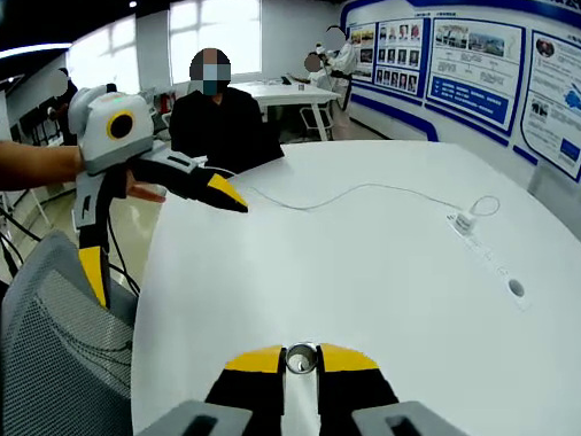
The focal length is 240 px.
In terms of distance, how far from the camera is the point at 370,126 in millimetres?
3617

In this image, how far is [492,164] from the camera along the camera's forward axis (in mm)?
1614

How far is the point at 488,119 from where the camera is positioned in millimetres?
1514

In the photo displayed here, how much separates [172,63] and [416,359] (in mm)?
4841

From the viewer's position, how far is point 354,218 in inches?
17.24

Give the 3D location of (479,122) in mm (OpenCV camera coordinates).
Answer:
(1748, -944, 1630)

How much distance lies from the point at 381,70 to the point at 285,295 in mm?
3650

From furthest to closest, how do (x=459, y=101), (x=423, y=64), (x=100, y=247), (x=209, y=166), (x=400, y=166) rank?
(x=423, y=64)
(x=459, y=101)
(x=400, y=166)
(x=209, y=166)
(x=100, y=247)

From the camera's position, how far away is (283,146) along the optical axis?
0.758 metres

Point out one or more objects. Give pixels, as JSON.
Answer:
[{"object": "seated person", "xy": [219, 121]}, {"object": "grey mesh chair", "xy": [59, 340]}]

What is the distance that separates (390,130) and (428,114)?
0.835 metres

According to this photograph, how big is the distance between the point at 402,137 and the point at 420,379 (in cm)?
328.1

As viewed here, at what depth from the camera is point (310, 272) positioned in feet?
1.101

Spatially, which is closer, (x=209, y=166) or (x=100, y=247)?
(x=100, y=247)

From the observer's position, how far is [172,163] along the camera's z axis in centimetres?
22.1

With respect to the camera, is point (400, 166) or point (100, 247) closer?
point (100, 247)

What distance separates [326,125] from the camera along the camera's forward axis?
95.78 inches

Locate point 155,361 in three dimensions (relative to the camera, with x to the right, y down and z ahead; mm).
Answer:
(-164, 167, 217)
